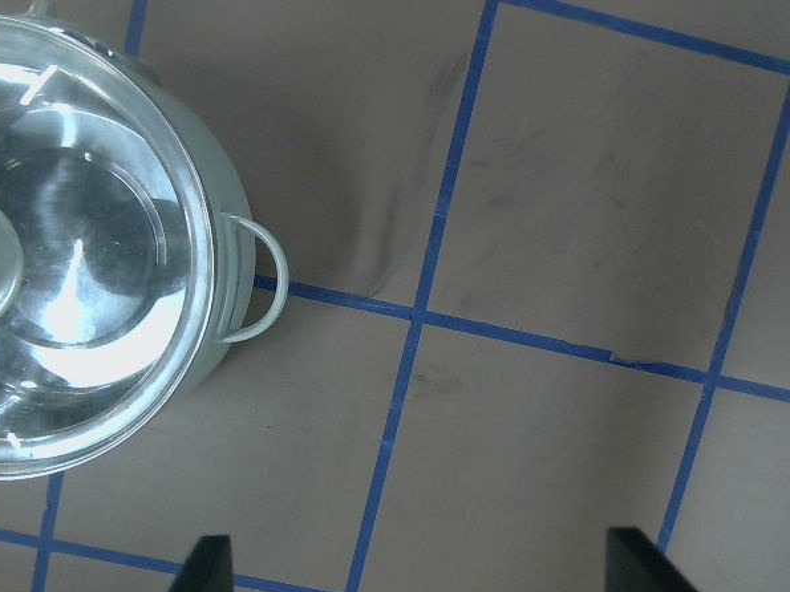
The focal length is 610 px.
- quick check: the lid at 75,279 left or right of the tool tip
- Left
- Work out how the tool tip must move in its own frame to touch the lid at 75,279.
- Left by 19.5 cm; up by 6.2 cm; forward by 22.9 cm
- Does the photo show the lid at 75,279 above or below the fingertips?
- Above
